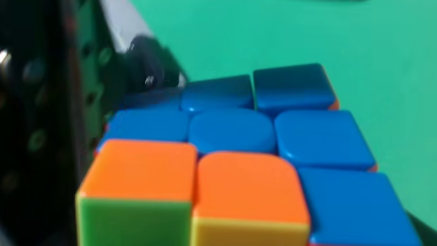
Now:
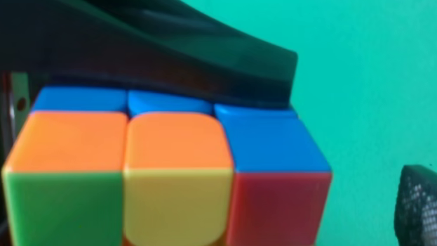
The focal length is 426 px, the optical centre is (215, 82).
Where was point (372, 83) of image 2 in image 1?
out of view
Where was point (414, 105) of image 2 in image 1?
out of view
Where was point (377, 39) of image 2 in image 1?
out of view
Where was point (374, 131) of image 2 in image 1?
out of view
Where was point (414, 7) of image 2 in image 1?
out of view
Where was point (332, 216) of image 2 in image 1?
out of view
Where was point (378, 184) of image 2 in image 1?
out of view
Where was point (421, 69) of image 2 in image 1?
out of view
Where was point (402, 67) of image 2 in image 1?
out of view
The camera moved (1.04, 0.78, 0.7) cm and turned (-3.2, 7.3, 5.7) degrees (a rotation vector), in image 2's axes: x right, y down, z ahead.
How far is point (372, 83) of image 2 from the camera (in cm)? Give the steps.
Match in image 1: out of view, so can't triangulate
Depth ≈ 35.0 cm
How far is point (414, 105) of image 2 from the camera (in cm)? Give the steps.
Match in image 1: out of view, so can't triangulate
Depth ≈ 33.0 cm
